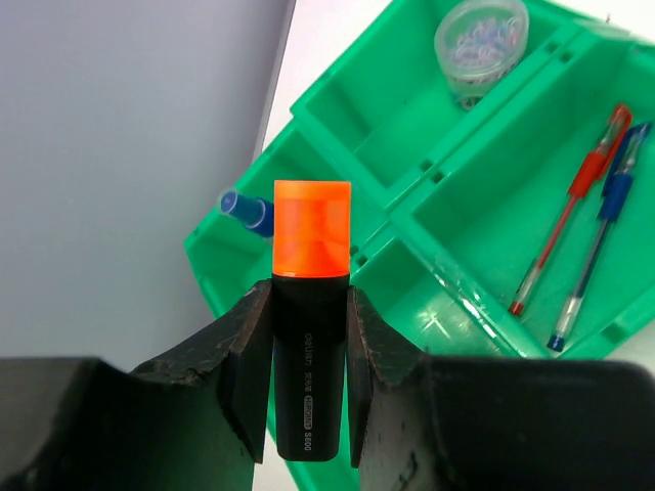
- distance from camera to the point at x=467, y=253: 27.7 centimetres
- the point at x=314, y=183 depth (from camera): 13.1 centimetres
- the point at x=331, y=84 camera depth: 28.2 centimetres
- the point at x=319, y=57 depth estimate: 41.1 centimetres
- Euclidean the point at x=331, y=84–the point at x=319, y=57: 15.2 centimetres
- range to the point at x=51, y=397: 3.3 centimetres
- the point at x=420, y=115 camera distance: 32.5 centimetres
